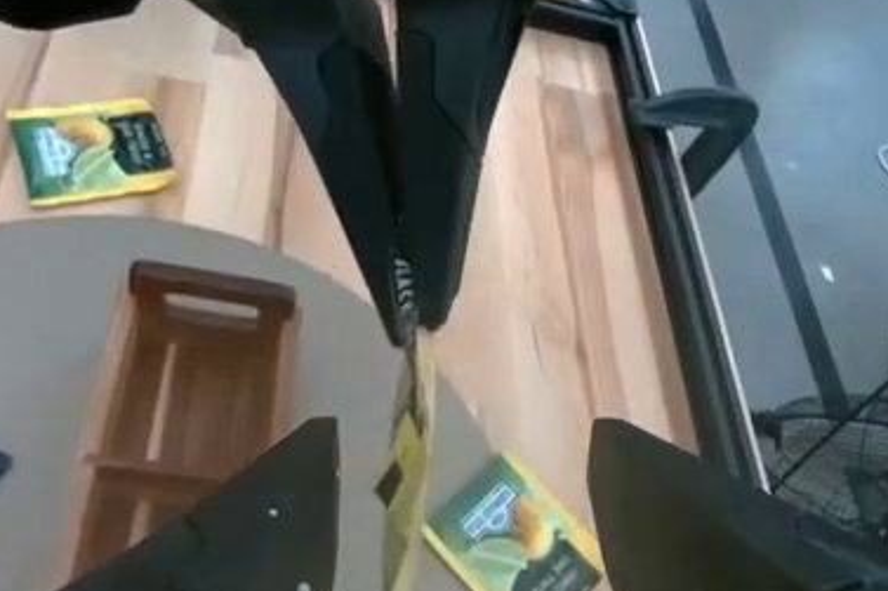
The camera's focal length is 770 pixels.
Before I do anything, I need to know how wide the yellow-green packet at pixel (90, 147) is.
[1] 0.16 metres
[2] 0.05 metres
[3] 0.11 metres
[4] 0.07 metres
[4]

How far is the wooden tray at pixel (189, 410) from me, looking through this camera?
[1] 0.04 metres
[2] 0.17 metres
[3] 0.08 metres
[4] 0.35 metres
[4]

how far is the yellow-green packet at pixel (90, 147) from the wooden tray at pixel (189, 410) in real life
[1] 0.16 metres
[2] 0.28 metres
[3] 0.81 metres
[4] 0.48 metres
[1]

